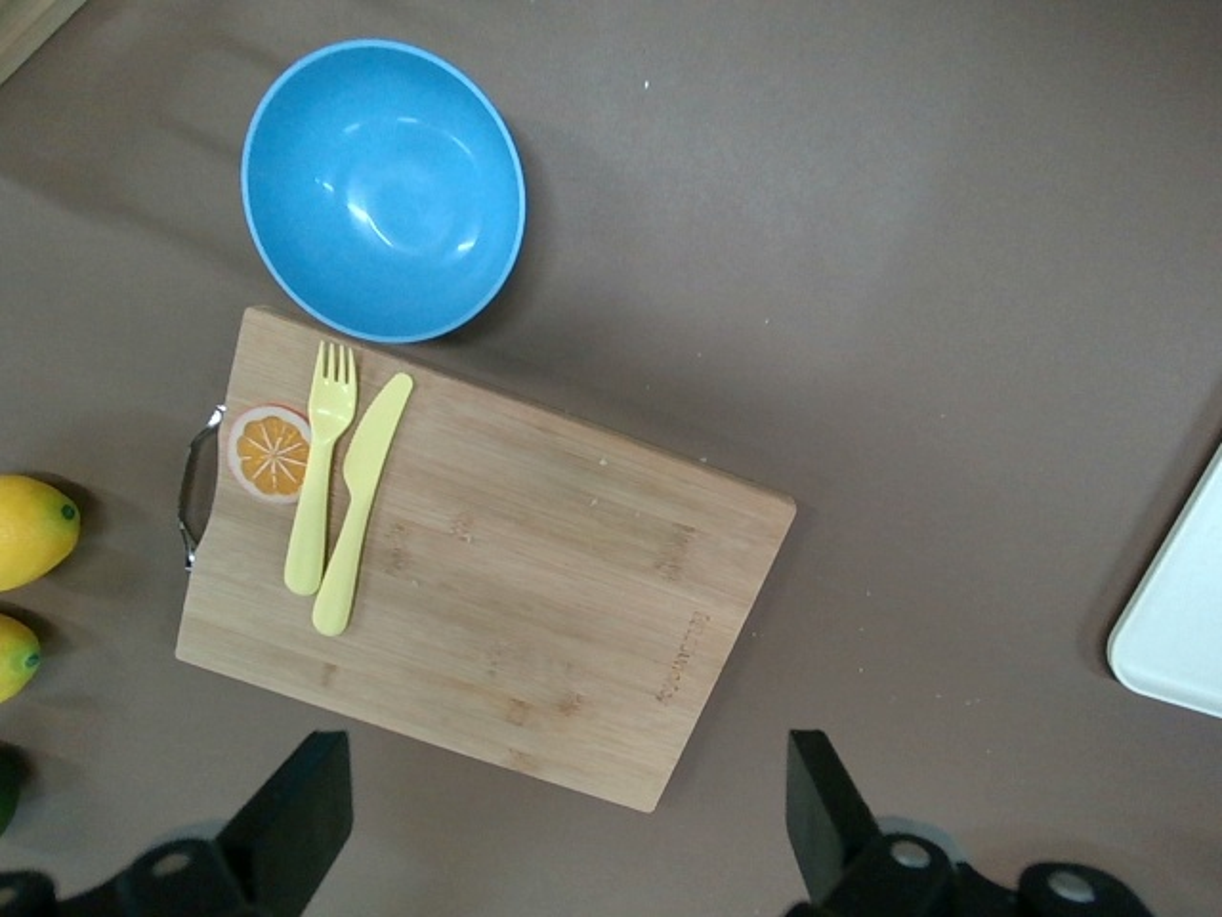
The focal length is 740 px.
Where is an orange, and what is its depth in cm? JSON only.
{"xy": [270, 434], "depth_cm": 42.1}
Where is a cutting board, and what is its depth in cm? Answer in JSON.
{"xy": [562, 574], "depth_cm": 44.5}
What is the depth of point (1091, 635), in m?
0.461
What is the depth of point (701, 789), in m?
0.505
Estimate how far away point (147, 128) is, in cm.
39.0
